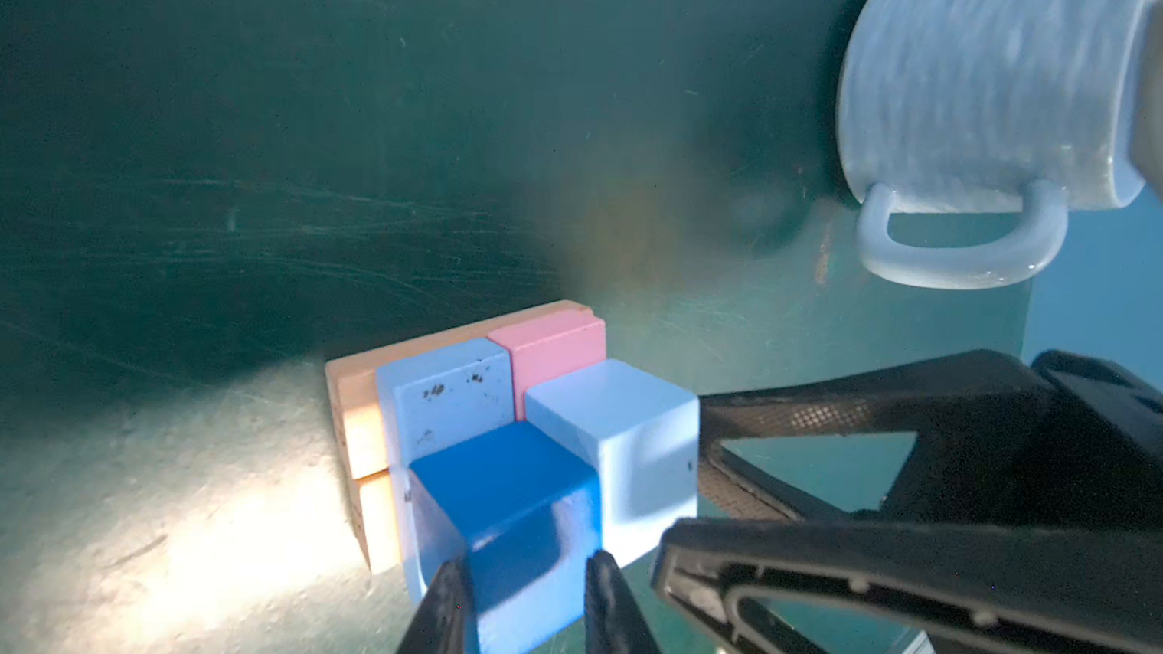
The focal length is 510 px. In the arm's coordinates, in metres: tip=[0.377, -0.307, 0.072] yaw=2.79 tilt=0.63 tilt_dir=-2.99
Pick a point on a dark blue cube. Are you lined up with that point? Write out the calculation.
Dark blue cube: at (506, 498)
Spot straight below the gripper: (510, 572)
Gap right in the image ≈ 0.003 m
Gap up in the image ≈ 0.011 m
Image right, in the arm's axes = (cos(yaw), sin(yaw)) = (cos(2.79), sin(2.79)) = (-0.939, 0.344)
Image up, in the arm's axes = (-sin(yaw), cos(yaw)) = (-0.344, -0.939)
Move = gap right · image right + gap up · image up = 0.003 · (-0.939, 0.344) + 0.011 · (-0.344, -0.939) = (-0.007, -0.009) m
Goal = tip + move = (0.377, -0.307) + (-0.007, -0.009) = (0.370, -0.316) m
Distance to move = √((-0.007)² + (-0.009)²) = 0.011 m
Lined up (within 0.02 m)? 0.011 < 0.02, so yes
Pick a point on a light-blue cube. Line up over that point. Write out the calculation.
Light-blue cube: at (619, 416)
Spot straight below the gripper: (510, 572)
Gap right in the image ≈ 0.031 m
Gap up in the image ≈ 0.020 m
Image right, in the arm's axes = (cos(yaw), sin(yaw)) = (cos(2.79), sin(2.79)) = (-0.939, 0.344)
Image up, in the arm's axes = (-sin(yaw), cos(yaw)) = (-0.344, -0.939)
Move = gap right · image right + gap up · image up = 0.031 · (-0.939, 0.344) + 0.020 · (-0.344, -0.939) = (-0.036, -0.008) m
Goal = tip + move = (0.377, -0.307) + (-0.036, -0.008) = (0.341, -0.315) m
Distance to move = √((-0.036)² + (-0.008)²) = 0.037 m
Lined up to begin with (within 0.02 m)? 0.037 ≥ 0.02, so no
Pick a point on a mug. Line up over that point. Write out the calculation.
Mug: at (991, 52)
Spot straight below the gripper: (510, 572)
Gap right in the image ≈ 0.199 m
Gap up in the image ≈ 0.109 m
Image right, in the arm's axes = (cos(yaw), sin(yaw)) = (cos(2.79), sin(2.79)) = (-0.939, 0.344)
Image up, in the arm's axes = (-sin(yaw), cos(yaw)) = (-0.344, -0.939)
Move = gap right · image right + gap up · image up = 0.199 · (-0.939, 0.344) + 0.109 · (-0.344, -0.939) = (-0.224, -0.034) m
Goal = tip + move = (0.377, -0.307) + (-0.224, -0.034) = (0.153, -0.341) m
Distance to move = √((-0.224)² + (-0.034)²) = 0.227 m
Lined up to begin with (within 0.02 m)? 0.227 ≥ 0.02, so no
